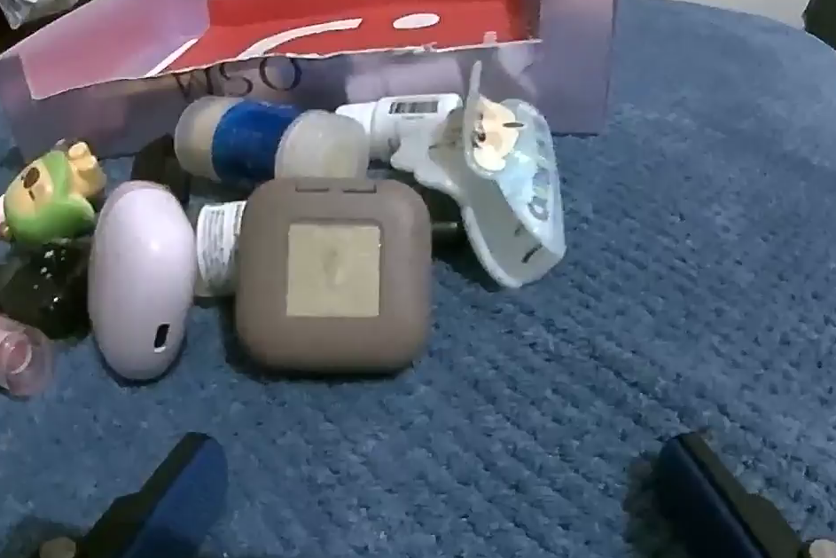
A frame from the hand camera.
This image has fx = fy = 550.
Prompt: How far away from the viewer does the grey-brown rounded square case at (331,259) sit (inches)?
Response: 5.2 inches

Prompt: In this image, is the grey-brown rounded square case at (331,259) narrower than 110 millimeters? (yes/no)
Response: yes

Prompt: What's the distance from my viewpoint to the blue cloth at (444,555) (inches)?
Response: 4.0 inches

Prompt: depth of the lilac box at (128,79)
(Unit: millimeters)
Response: 208 millimeters

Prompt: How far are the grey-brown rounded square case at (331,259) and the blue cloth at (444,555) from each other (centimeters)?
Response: 7.3 centimeters

